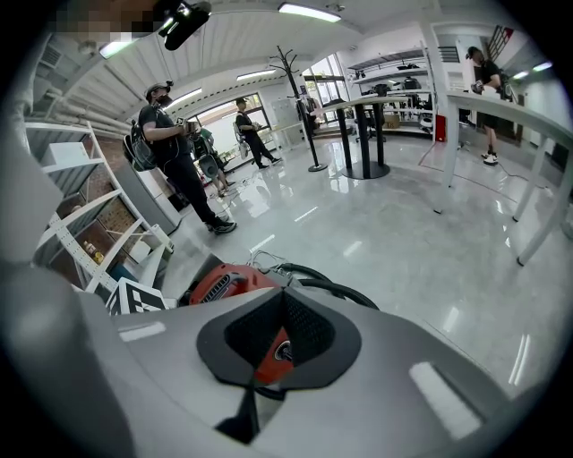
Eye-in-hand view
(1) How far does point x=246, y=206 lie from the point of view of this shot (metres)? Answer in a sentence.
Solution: The camera is separated from point x=246, y=206 by 1.670 metres.
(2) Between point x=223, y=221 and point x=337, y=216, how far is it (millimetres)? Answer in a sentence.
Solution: The distance separating point x=337, y=216 and point x=223, y=221 is roughly 1167 millimetres.
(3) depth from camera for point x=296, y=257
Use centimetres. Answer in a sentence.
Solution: In this image, the depth of point x=296, y=257 is roughly 81.7 centimetres.
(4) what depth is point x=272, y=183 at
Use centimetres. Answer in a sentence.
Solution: The camera sees point x=272, y=183 at a depth of 197.0 centimetres.
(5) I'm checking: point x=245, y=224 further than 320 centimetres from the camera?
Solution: no
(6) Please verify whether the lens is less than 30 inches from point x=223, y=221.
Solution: no
